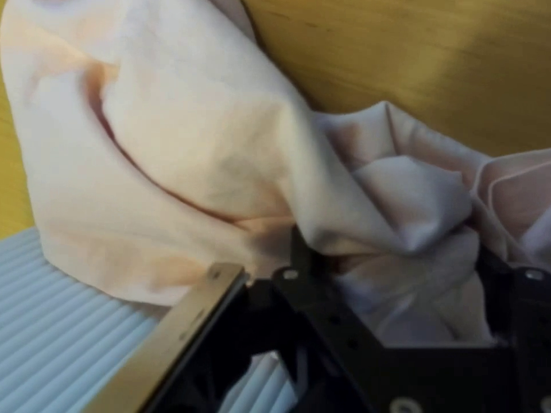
**Question:** Need the closer of the spot at pixel [85, 225] and the spot at pixel [510, 195] to the camera.
A. the spot at pixel [85, 225]
B. the spot at pixel [510, 195]
**Answer:** B

**Question:** If I'm looking through this camera, how far away is the spot at pixel [190, 27]?
A. 14.0 cm
B. 8.1 cm
**Answer:** A

**Question:** Give me the depth of the spot at pixel [445, 62].
A. 13.4 cm
B. 27.1 cm
C. 54.7 cm
**Answer:** A

**Question:** Distance of the spot at pixel [480, 378] from the lens?
A. 4.9 cm
B. 14.2 cm
C. 8.3 cm
**Answer:** C

**Question:** What's the range from the camera to the spot at pixel [112, 152]?
A. 15.9 cm
B. 32.7 cm
C. 7.7 cm
**Answer:** A

**Question:** Work out how far the spot at pixel [123, 384] is from the camera's viewpoint.
A. 8.5 cm
B. 4.9 cm
**Answer:** A

**Question:** Length of the straight line joining the spot at pixel [445, 62] and the spot at pixel [480, 378]?
A. 9.8 cm
B. 6.2 cm
**Answer:** A

**Question:** What's the 3D distance the spot at pixel [123, 384] to the spot at pixel [510, 195]?
A. 8.0 cm
B. 12.6 cm
C. 19.9 cm
**Answer:** B

